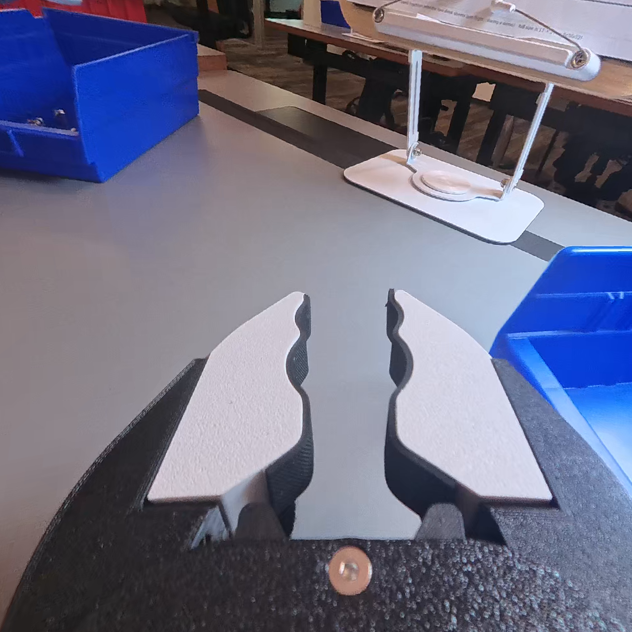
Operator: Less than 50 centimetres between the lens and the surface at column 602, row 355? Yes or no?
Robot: Yes
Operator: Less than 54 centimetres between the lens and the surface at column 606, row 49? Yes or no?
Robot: Yes
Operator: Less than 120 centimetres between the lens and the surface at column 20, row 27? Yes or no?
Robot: Yes
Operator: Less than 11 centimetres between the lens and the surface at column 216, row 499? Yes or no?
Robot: Yes
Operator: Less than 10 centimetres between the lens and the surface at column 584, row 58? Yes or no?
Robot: No
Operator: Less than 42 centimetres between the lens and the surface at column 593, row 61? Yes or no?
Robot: Yes
